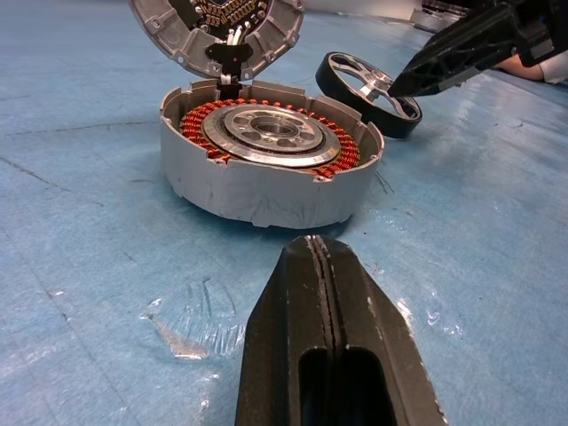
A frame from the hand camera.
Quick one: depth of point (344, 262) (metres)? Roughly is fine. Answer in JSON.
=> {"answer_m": 0.08}
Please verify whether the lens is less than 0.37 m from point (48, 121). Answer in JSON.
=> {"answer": true}
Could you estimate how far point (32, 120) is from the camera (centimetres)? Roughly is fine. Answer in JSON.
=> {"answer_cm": 18}
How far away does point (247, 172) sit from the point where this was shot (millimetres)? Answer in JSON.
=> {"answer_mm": 116}
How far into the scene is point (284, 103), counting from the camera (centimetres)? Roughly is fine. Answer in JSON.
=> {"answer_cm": 19}
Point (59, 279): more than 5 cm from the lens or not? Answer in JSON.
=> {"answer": true}
